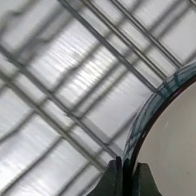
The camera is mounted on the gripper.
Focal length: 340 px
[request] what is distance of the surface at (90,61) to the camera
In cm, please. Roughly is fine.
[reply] 27 cm.
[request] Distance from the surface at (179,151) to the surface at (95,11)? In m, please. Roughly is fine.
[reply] 0.14 m.
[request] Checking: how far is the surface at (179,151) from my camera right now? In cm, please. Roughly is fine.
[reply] 16 cm.
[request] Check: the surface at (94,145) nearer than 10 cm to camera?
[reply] No.
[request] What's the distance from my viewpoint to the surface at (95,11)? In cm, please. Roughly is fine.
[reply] 27 cm.
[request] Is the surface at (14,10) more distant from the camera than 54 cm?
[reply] No.
